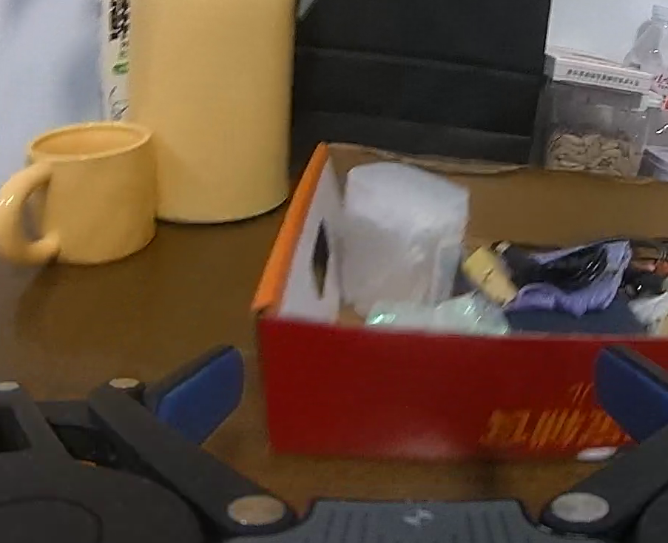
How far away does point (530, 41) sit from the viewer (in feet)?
1.51

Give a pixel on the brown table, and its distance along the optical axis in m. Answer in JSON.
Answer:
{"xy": [55, 311], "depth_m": 0.307}

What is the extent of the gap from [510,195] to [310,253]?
0.19 meters

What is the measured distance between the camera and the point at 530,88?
0.48 meters

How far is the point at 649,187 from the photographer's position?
378 mm

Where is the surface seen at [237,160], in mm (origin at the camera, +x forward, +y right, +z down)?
(412, -75, -82)

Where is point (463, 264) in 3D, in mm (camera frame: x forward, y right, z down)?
(278, 66, -3)

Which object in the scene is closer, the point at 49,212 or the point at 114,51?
the point at 49,212

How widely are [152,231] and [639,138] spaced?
0.45 m

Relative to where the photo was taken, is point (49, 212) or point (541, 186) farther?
point (541, 186)

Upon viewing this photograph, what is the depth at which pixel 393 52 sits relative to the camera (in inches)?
19.45

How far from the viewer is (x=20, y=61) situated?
2.154 ft

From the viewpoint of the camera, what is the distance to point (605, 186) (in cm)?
38.1

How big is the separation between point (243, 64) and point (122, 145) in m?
0.11

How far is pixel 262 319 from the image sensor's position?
18.9 centimetres

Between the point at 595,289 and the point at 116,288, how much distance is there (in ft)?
0.92

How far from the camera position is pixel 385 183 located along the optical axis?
289 mm

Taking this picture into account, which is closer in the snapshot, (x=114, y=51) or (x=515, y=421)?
(x=515, y=421)
